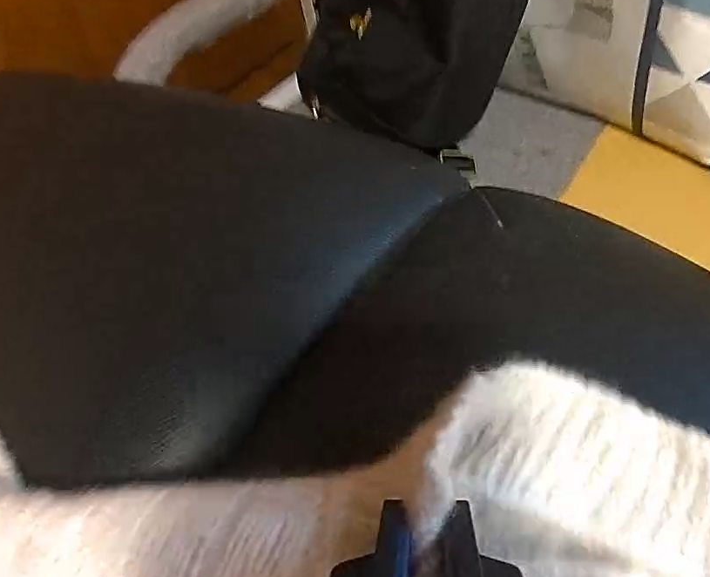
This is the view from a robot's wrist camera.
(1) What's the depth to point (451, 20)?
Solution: 428 mm.
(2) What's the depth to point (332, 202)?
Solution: 233 mm.
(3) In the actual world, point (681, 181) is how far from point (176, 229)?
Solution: 473 mm.
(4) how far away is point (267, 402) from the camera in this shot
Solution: 183 mm.
